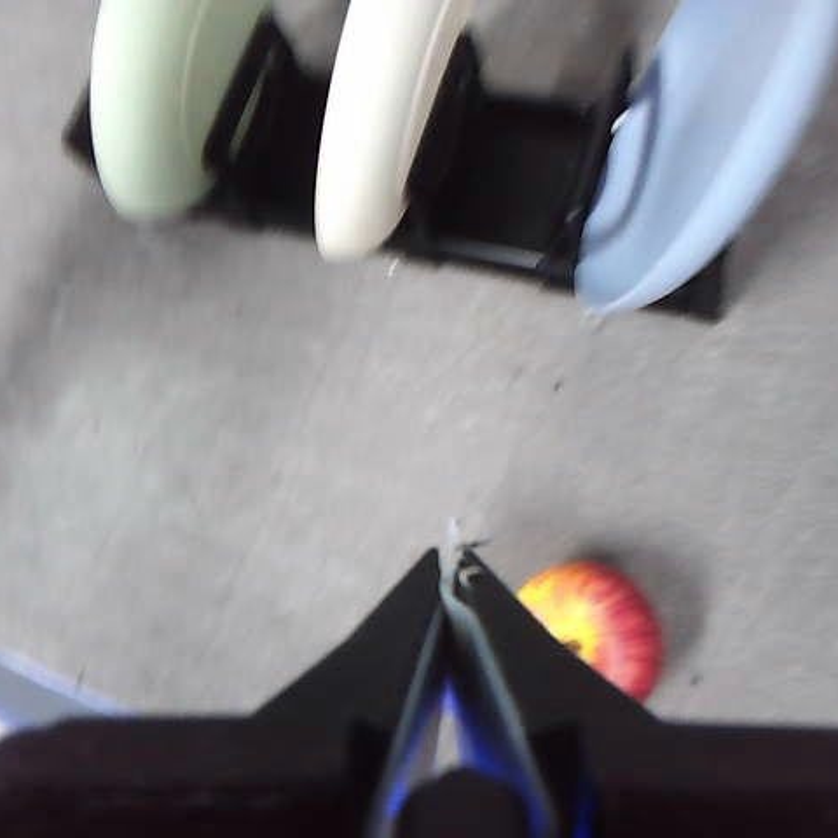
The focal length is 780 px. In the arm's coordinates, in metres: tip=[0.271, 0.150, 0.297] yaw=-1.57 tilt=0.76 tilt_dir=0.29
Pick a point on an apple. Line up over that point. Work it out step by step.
Apple: at (594, 625)
Where the gripper would land: (594, 661)
Gap right in the image: about 0.006 m
Gap up in the image: about 0.011 m
Image right, in the arm's axes = (cos(yaw), sin(yaw)) = (cos(-1.57), sin(-1.57)) = (0.001, -1.000)
Image up, in the arm's axes = (-sin(yaw), cos(yaw)) = (1.000, 0.001)
Move = gap right * image right + gap up * image up = 0.006 * (0.001, -1.000) + 0.011 * (1.000, 0.001) = (0.011, -0.006) m
New position = tip + move = (0.271, 0.150) + (0.011, -0.006) = (0.282, 0.144) m
Distance to move = sqrt(0.011^2 + (-0.006)^2) = 0.013 m
Already lined up (within 0.02 m)? 0.013 < 0.02, so yes
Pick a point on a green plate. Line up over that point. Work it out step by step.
Green plate: at (161, 96)
Where the gripper would land: (594, 661)
Gap right in the image: about -0.189 m
Gap up in the image: about 0.261 m
Image right, in the arm's axes = (cos(yaw), sin(yaw)) = (cos(-1.57), sin(-1.57)) = (0.001, -1.000)
Image up, in the arm's axes = (-sin(yaw), cos(yaw)) = (1.000, 0.001)
Move = gap right * image right + gap up * image up = -0.189 * (0.001, -1.000) + 0.261 * (1.000, 0.001) = (0.261, 0.189) m
New position = tip + move = (0.271, 0.150) + (0.261, 0.189) = (0.532, 0.339) m
Distance to move = sqrt(0.261^2 + 0.189^2) = 0.322 m
Already lined up (within 0.02 m)? 0.322 >= 0.02, so no
